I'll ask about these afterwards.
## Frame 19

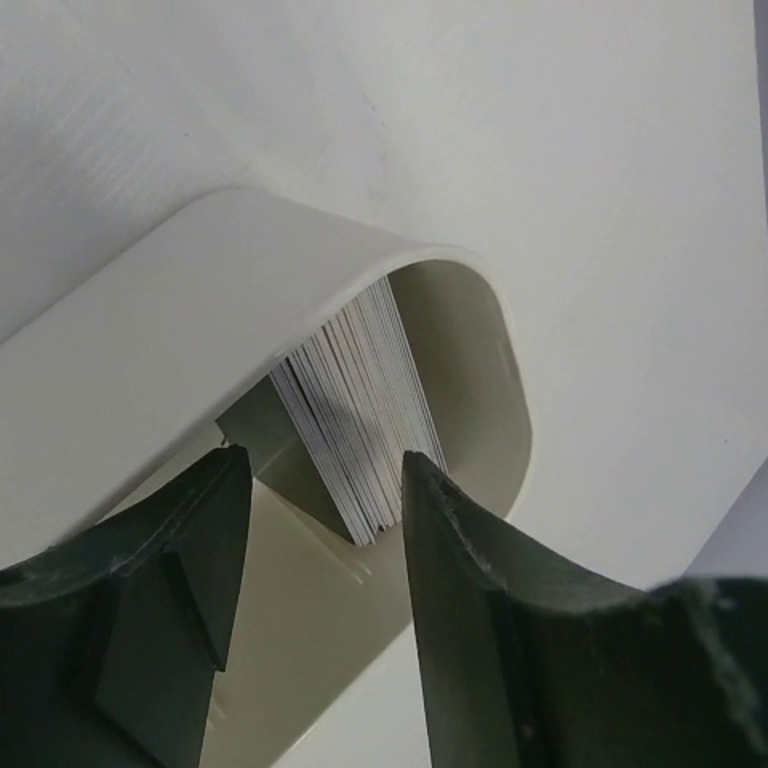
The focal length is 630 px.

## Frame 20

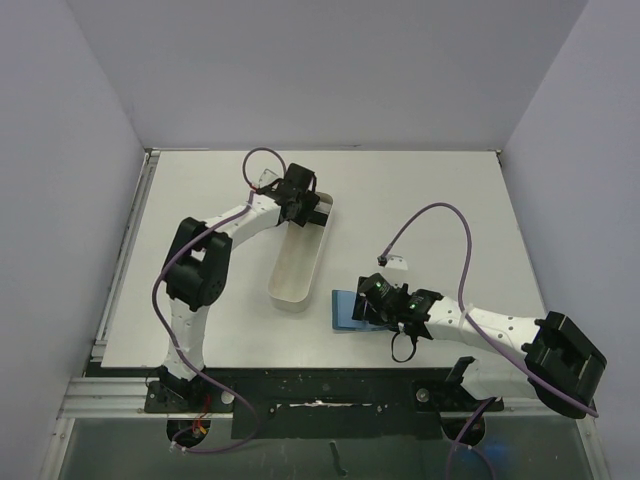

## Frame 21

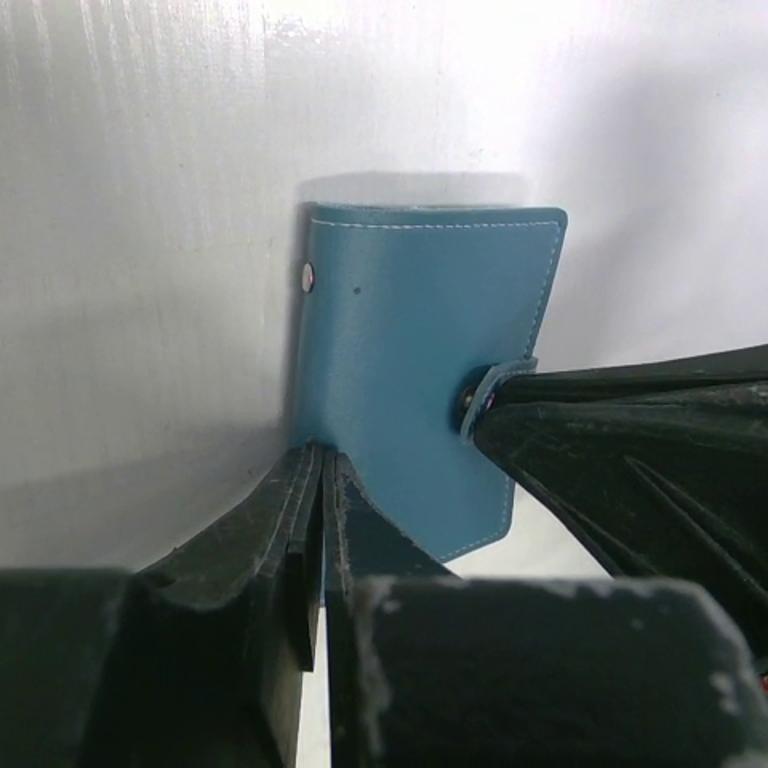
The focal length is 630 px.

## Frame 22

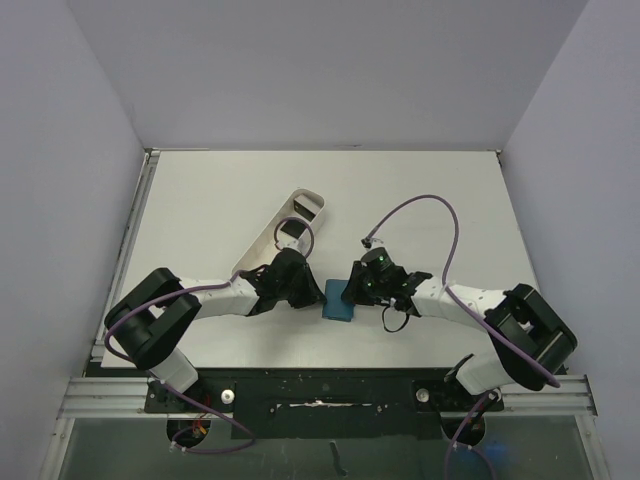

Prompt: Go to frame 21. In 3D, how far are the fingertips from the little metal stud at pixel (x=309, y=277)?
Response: 4.2cm

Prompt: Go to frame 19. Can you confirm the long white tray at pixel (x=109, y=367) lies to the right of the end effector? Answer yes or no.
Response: no

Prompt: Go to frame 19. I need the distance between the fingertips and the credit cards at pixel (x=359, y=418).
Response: 1.5cm

